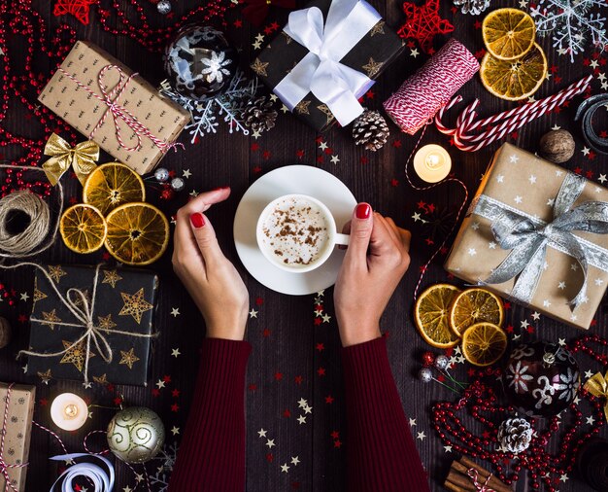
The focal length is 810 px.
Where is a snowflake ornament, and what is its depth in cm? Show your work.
Position in the image: (217, 103)
Edges: (190, 113), (256, 88)
Size in pixels = √((256 - 190)² + (113 - 88)²) = 71 px
Physical size ≈ 7.8 cm
Distance from the camera = focal length × physical size / size in pixels = 810 × 7.8 / 71 = 89.0 cm
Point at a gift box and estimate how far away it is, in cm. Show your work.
Position in the image: (114, 107)
Edges: (59, 68), (170, 148)
Size in pixels = √((170 - 59)² + (148 - 68)²) = 137 px
Physical size ≈ 14.6 cm
Distance from the camera = focal length × physical size / size in pixels = 810 × 14.6 / 137 = 86.3 cm
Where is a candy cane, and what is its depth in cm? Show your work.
Position in the image: (505, 118)
Edges: (441, 131), (587, 87)
Size in pixels = √((587 - 441)² + (131 - 87)²) = 152 px
Physical size ≈ 16.5 cm
Distance from the camera = focal length × physical size / size in pixels = 810 × 16.5 / 152 = 87.9 cm
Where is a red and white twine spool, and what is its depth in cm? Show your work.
Position in the image: (431, 87)
Edges: (395, 123), (468, 51)
Size in pixels = √((468 - 395)² + (123 - 51)²) = 103 px
Physical size ≈ 10.7 cm
Distance from the camera = focal length × physical size / size in pixels = 810 × 10.7 / 103 = 84.1 cm
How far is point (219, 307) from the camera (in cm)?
86.1
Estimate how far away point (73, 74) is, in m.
0.87
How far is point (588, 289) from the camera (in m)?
0.82
